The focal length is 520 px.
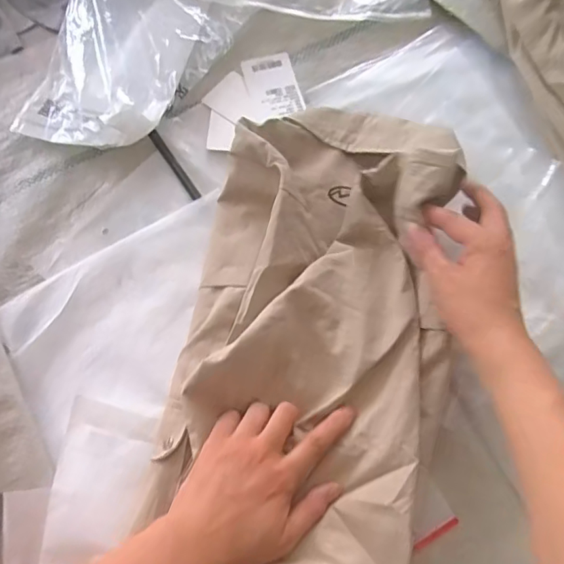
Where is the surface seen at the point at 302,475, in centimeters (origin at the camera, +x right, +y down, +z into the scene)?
(1.8, 16.9, 45.8)

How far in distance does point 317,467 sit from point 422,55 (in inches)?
20.13

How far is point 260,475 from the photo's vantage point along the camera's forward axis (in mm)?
446

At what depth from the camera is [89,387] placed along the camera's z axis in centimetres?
52.9

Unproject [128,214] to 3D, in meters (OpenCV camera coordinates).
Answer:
(-0.179, -0.078, 0.608)

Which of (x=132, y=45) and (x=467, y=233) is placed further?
(x=132, y=45)

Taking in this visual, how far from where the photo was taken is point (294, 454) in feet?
1.52

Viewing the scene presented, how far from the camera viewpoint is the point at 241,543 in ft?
1.38

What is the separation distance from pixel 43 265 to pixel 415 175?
415 millimetres

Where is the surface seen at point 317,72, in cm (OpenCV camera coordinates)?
(4.4, -26.6, 66.4)

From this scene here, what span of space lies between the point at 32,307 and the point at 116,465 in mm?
195

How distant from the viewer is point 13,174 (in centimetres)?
63.2

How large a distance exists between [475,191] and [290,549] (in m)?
0.37

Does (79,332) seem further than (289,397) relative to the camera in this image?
Yes

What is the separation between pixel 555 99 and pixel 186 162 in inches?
16.99

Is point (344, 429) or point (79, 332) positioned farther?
point (79, 332)

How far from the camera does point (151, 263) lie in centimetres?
58.6

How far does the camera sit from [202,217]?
601mm

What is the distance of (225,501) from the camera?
0.43m

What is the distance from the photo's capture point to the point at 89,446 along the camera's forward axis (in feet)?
1.67

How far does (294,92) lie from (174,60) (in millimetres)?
152

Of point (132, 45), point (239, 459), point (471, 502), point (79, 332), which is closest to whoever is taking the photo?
point (239, 459)

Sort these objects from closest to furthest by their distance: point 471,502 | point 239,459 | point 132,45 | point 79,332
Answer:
point 239,459
point 471,502
point 79,332
point 132,45
